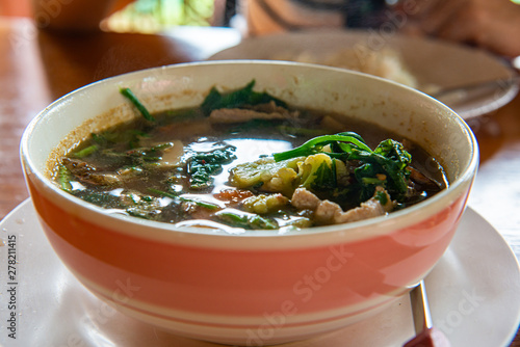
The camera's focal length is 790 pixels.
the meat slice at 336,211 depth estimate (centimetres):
29.9
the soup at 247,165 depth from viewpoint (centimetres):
34.8
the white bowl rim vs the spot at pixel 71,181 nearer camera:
white bowl rim
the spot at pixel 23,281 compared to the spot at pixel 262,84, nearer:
spot at pixel 23,281
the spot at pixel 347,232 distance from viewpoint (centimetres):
24.1
